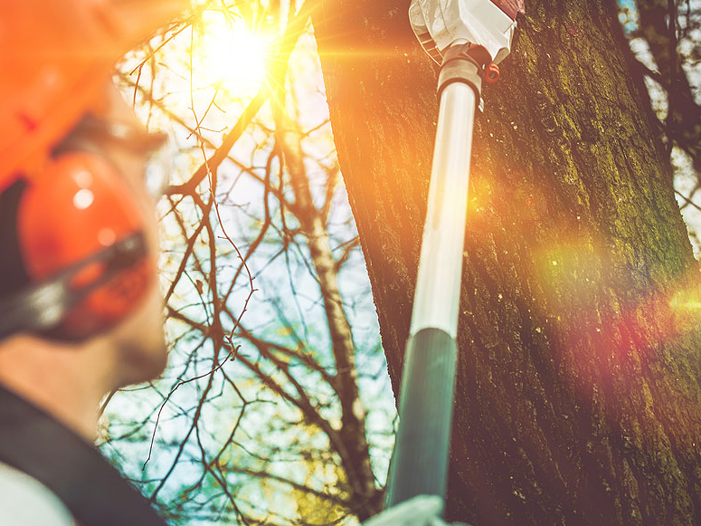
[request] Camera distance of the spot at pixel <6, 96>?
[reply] 490 mm.
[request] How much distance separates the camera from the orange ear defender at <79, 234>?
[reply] 476 mm.
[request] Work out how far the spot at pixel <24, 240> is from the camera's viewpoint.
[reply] 473 mm.
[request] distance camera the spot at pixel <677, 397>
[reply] 704 mm.
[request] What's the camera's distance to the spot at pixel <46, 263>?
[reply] 468 mm.
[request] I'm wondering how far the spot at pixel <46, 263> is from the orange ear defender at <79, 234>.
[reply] 28 mm.
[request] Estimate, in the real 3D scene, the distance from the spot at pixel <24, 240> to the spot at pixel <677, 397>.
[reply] 618 mm.
